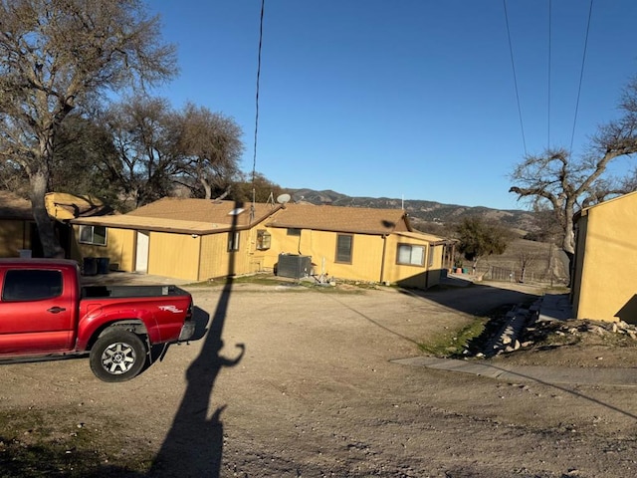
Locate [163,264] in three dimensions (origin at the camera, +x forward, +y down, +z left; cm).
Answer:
(2138, 111, 680)

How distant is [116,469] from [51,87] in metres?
21.2

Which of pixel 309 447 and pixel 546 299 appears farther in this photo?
pixel 546 299

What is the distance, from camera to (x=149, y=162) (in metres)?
41.7

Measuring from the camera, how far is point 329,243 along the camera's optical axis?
25.4 metres

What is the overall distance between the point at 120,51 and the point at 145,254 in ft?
31.1

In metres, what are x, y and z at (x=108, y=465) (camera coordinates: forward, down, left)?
(4.68, 2.18, 2.01)

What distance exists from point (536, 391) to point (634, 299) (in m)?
6.52

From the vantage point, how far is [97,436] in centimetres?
531

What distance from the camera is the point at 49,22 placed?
20.2 metres

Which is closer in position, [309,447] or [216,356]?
[309,447]

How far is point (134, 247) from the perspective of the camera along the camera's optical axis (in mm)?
22484

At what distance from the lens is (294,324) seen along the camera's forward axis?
12812mm

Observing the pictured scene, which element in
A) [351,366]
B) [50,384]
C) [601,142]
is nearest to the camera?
[50,384]

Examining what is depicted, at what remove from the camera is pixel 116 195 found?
45.7 meters

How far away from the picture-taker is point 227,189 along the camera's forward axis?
45.7 meters

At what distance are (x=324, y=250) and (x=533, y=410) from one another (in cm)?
1940

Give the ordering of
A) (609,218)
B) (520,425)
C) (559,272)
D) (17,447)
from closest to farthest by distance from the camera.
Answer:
(17,447) < (520,425) < (609,218) < (559,272)

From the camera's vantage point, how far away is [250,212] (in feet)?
83.7

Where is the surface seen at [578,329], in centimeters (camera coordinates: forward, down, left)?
(1079, 200, -577)

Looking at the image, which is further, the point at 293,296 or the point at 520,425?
the point at 293,296

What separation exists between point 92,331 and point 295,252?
19.1m

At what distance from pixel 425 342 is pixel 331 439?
6837 mm
